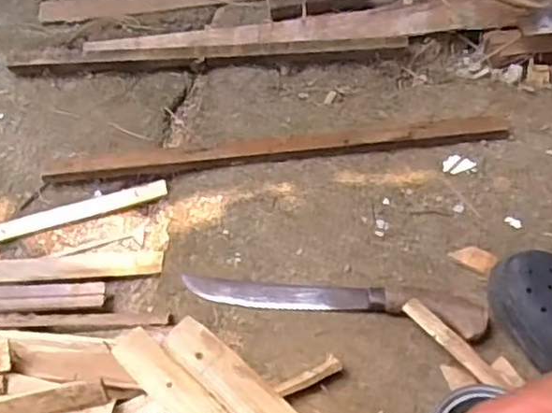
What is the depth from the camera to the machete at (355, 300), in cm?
78.3
